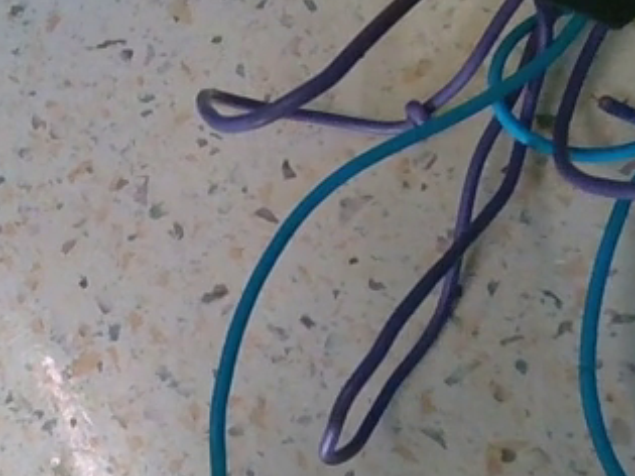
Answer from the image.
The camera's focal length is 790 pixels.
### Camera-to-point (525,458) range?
4.2 in

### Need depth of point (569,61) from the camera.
4.5 in

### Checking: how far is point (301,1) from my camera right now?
5.0 in

